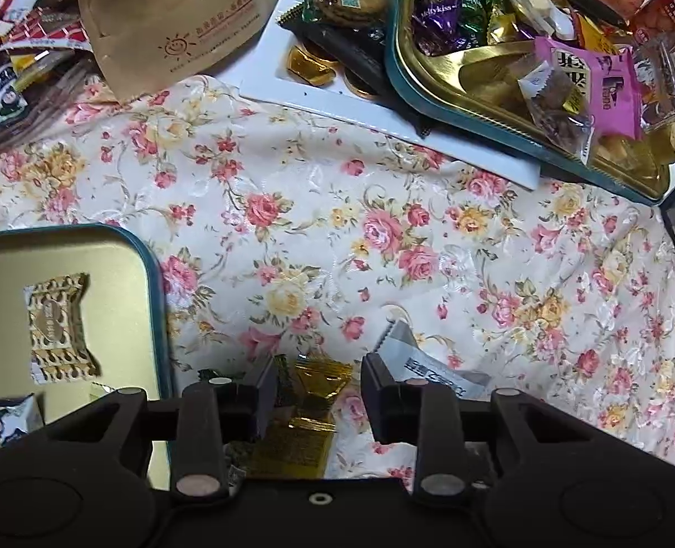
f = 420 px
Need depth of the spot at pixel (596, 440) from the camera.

6.5 centimetres

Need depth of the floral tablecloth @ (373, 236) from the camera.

27.2 centimetres

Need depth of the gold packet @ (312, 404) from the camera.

23.4 centimetres

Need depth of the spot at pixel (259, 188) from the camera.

26.2 centimetres

